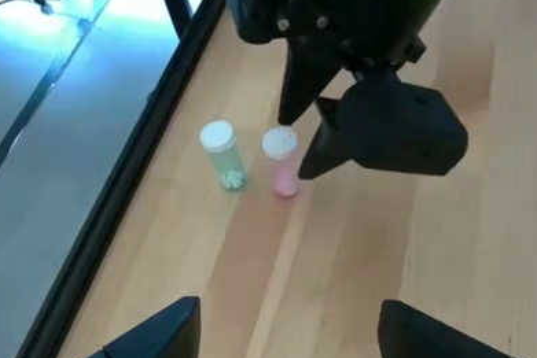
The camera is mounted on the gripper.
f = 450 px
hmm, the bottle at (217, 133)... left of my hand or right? It's left for the bottle at (217, 133).
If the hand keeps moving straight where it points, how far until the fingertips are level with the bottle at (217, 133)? It's 0.255 meters.
